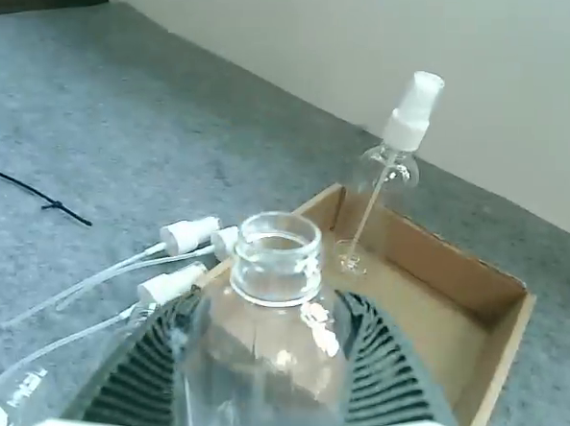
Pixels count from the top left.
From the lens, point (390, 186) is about 26.4 cm away.
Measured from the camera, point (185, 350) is 9.8 cm away.
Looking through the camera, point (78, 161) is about 36.1 cm away.
